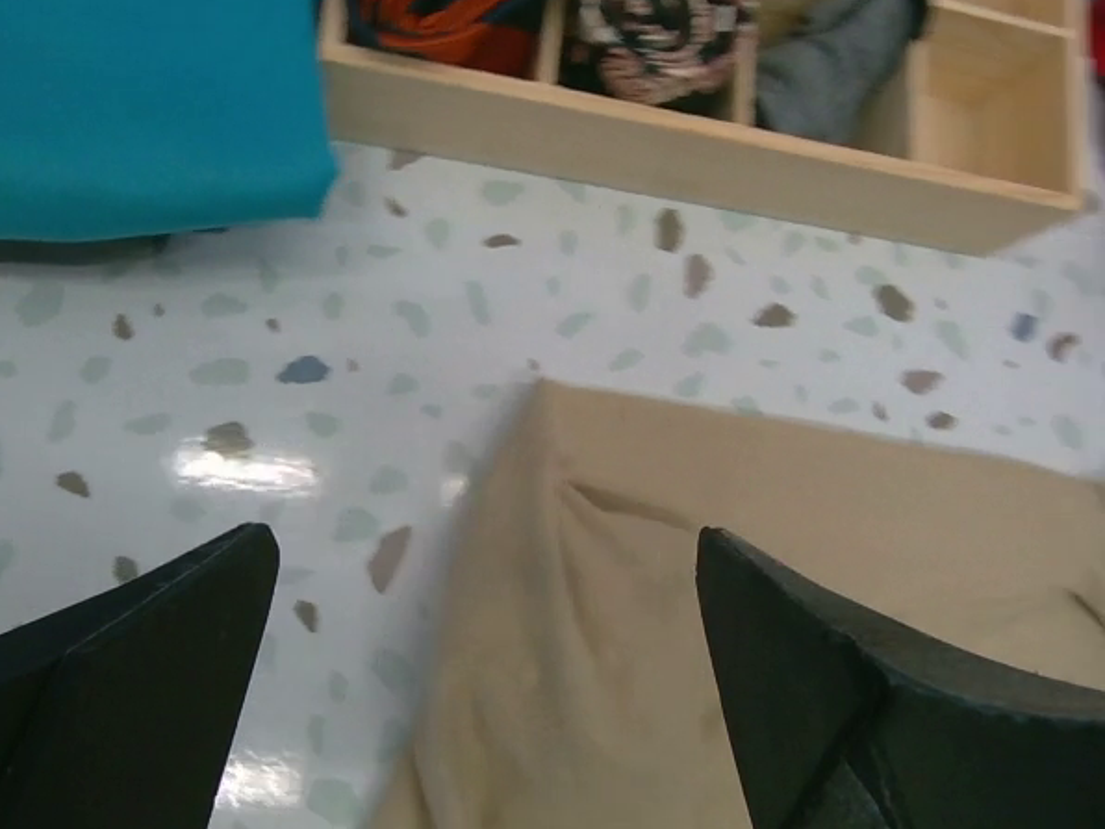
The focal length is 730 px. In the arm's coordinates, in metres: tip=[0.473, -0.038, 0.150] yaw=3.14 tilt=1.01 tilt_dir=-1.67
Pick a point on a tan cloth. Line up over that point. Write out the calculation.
Tan cloth: pixel (571, 742)
Where the gripper would land: (443, 542)
Gap right in the picture ≈ 0.039 m
Gap up in the picture ≈ -0.063 m
Picture right, in the arm's axes = (cos(yaw), sin(yaw)) = (cos(3.14), sin(3.14)) = (-1.000, 0.002)
Picture up, in the arm's axes = (-sin(yaw), cos(yaw)) = (-0.002, -1.000)
Move = gap right × picture right + gap up × picture up = 0.039 × (-1.000, 0.002) + (-0.063) × (-0.002, -1.000) = (-0.039, 0.063) m
Target = tip + move = (0.473, -0.038) + (-0.039, 0.063) = (0.434, 0.025) m
Distance to move = √((-0.039)² + 0.063²) = 0.074 m
Lined up to begin with (within 0.02 m)? 0.074 ≥ 0.02, so no
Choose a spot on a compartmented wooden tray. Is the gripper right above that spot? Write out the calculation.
Compartmented wooden tray: pixel (996, 106)
Where the gripper would land: (443, 542)
Gap right in the picture ≈ 0.250 m
Gap up in the picture ≈ 0.200 m
Picture right, in the arm's axes = (cos(yaw), sin(yaw)) = (cos(3.14), sin(3.14)) = (-1.000, 0.002)
Picture up, in the arm's axes = (-sin(yaw), cos(yaw)) = (-0.002, -1.000)
Move = gap right × picture right + gap up × picture up = 0.250 × (-1.000, 0.002) + 0.200 × (-0.002, -1.000) = (-0.250, -0.200) m
Target = tip + move = (0.473, -0.038) + (-0.250, -0.200) = (0.223, -0.238) m
Distance to move = √((-0.250)² + (-0.200)²) = 0.320 m
Lined up (within 0.02 m)? 0.320 ≥ 0.02, so no
